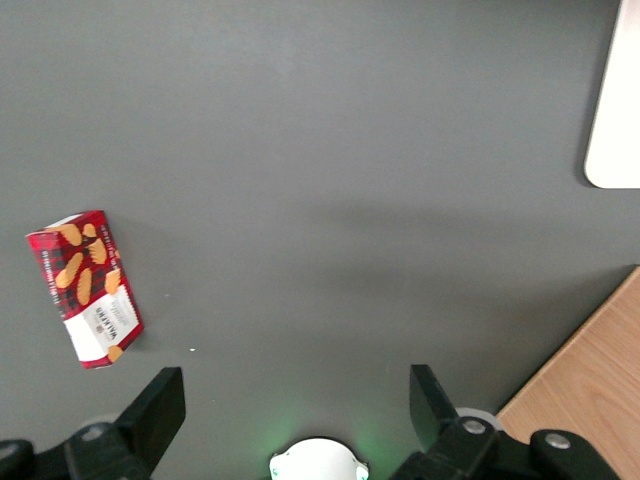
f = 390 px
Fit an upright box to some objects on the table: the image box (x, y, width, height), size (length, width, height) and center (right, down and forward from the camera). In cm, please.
1. red Walkers shortbread box: [27, 210, 117, 158], [20.9, 5.0, 10.5], [-33.2, 6.6, 57.0] cm

